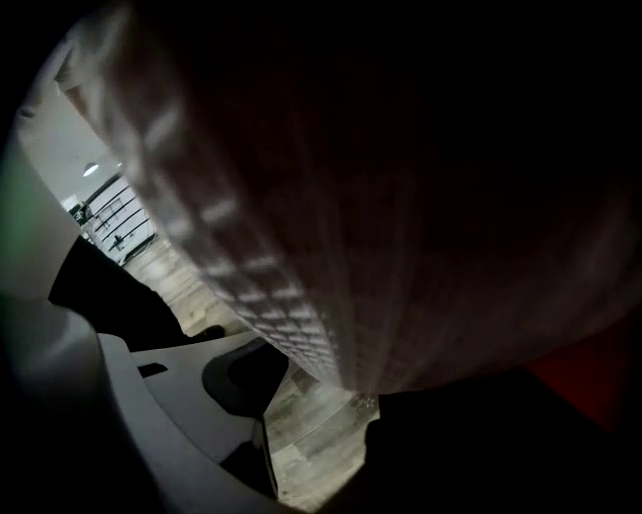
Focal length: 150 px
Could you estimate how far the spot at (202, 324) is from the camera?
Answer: 24.2 in.
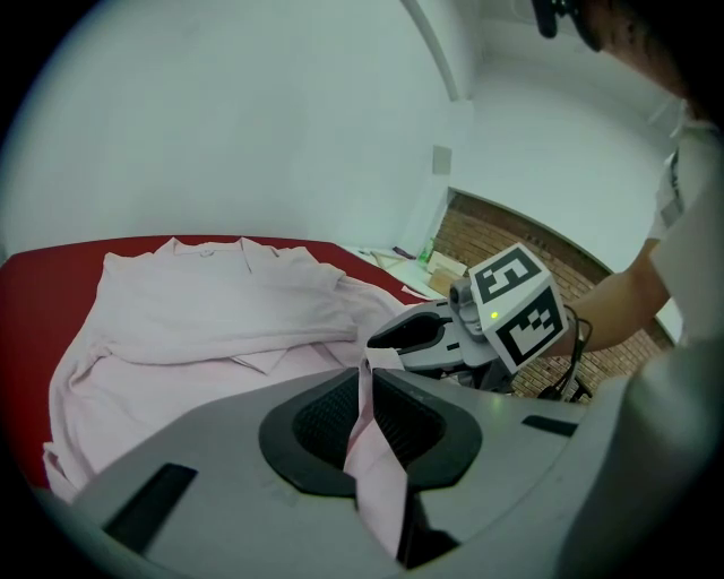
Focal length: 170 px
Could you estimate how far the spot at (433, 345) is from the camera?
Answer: 5.9 in.
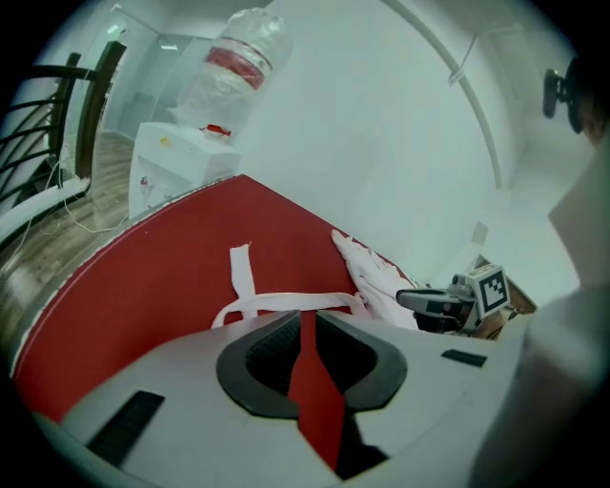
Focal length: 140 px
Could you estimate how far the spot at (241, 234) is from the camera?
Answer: 9.9 in.
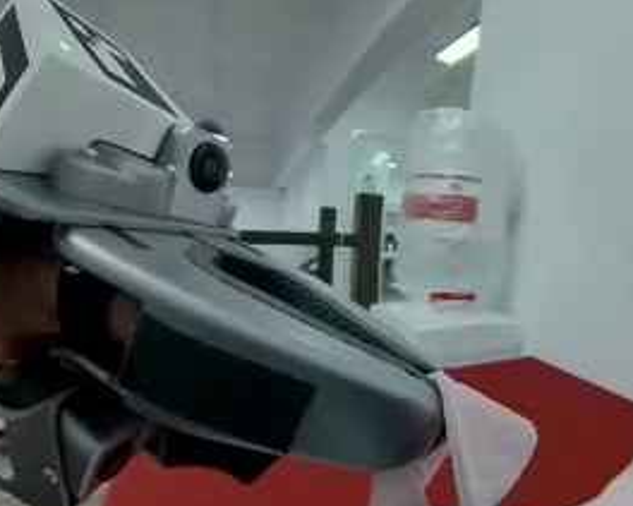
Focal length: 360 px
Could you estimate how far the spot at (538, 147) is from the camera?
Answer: 30.3 in.
